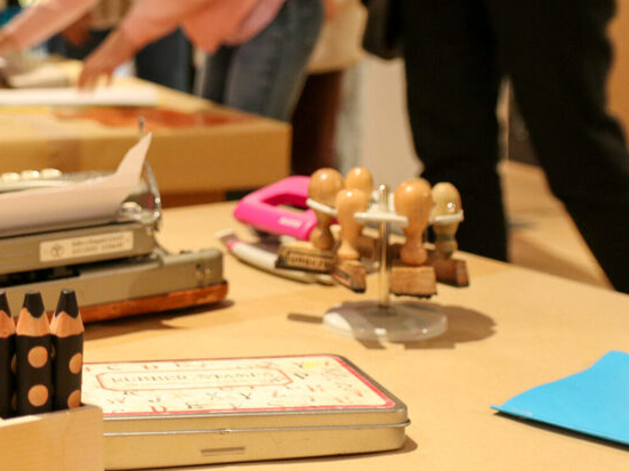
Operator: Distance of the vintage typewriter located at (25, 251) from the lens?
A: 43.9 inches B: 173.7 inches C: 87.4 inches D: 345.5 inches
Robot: A
